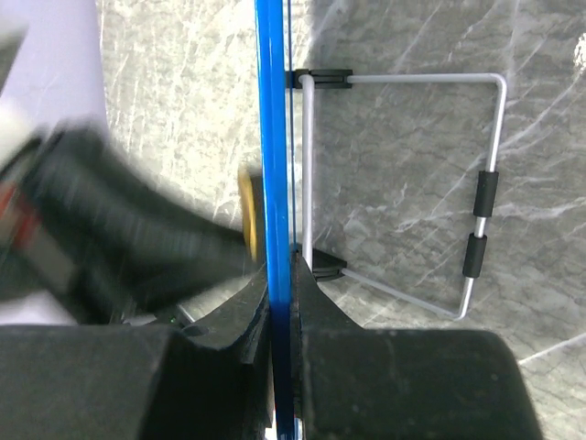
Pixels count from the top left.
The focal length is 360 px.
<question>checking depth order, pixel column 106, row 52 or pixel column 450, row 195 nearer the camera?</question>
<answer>pixel column 450, row 195</answer>
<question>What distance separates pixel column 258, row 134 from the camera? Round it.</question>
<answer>34 centimetres</answer>
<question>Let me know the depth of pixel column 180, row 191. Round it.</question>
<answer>49 centimetres</answer>
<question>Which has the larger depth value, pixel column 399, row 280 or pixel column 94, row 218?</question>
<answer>pixel column 399, row 280</answer>
